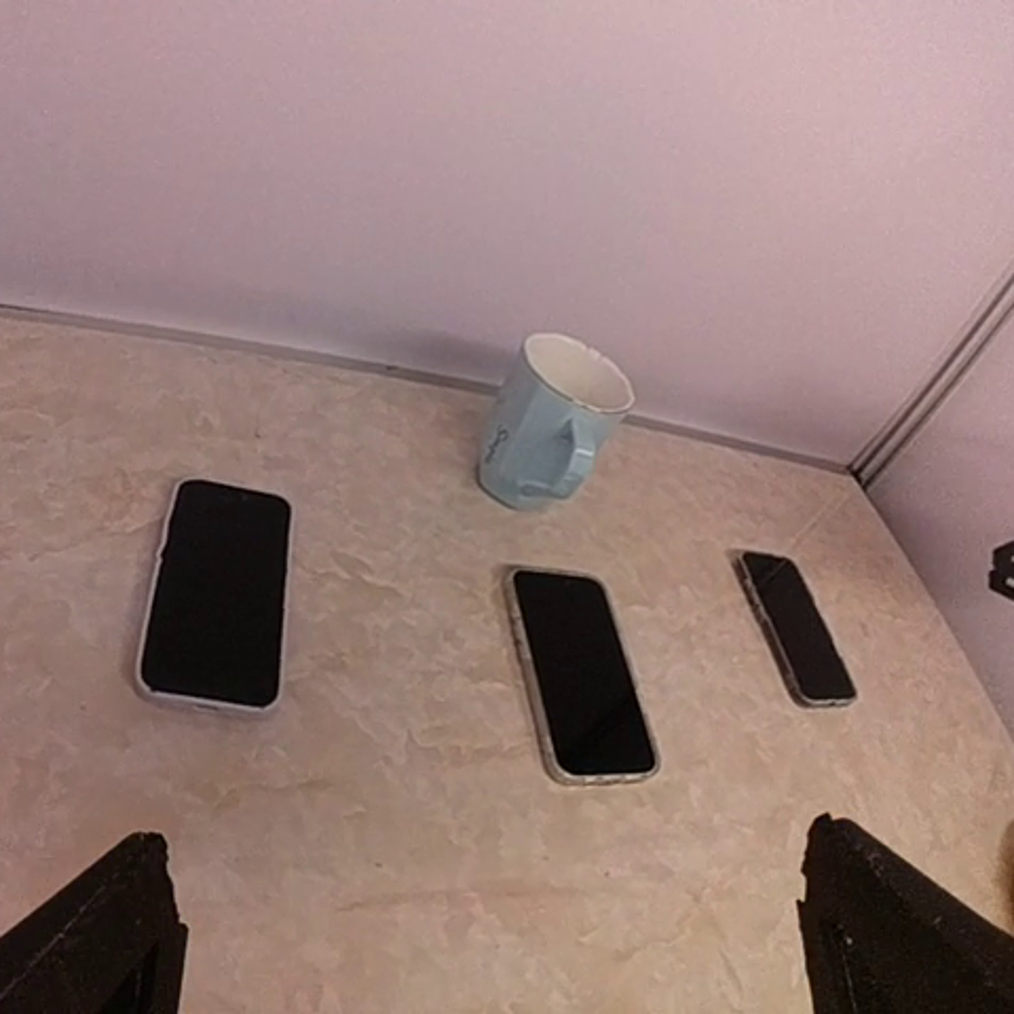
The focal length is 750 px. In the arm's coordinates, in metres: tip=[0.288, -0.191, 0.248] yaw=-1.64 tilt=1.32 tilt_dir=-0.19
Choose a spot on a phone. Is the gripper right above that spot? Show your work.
Phone: at (212, 649)
Going straight down, the gripper lands: below the image
Error right in the image ≈ -0.047 m
Error up in the image ≈ 0.182 m
Image right, in the arm's axes = (cos(yaw), sin(yaw)) = (cos(-1.64), sin(-1.64)) = (-0.069, -0.998)
Image up, in the arm's axes = (-sin(yaw), cos(yaw)) = (0.998, -0.069)
Move = error right × image right + error up × image up = -0.047 × (-0.069, -0.998) + 0.182 × (0.998, -0.069) = (0.185, 0.034) m
New position = tip + move = (0.288, -0.191) + (0.185, 0.034) = (0.473, -0.157) m
Length of the move = √(0.185² + 0.034²) = 0.188 m
Lined up (within 0.02 m)? 0.188 ≥ 0.02, so no
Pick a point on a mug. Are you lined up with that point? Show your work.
Mug: at (565, 400)
Going straight down, the gripper lands: below the image
Error right in the image ≈ 0.114 m
Error up in the image ≈ 0.351 m
Image right, in the arm's axes = (cos(yaw), sin(yaw)) = (cos(-1.64), sin(-1.64)) = (-0.069, -0.998)
Image up, in the arm's axes = (-sin(yaw), cos(yaw)) = (0.998, -0.069)
Move = error right × image right + error up × image up = 0.114 × (-0.069, -0.998) + 0.351 × (0.998, -0.069) = (0.342, -0.138) m
New position = tip + move = (0.288, -0.191) + (0.342, -0.138) = (0.630, -0.329) m
Length of the move = √(0.342² + (-0.138)²) = 0.369 m
Lined up (within 0.02 m)? 0.369 ≥ 0.02, so no
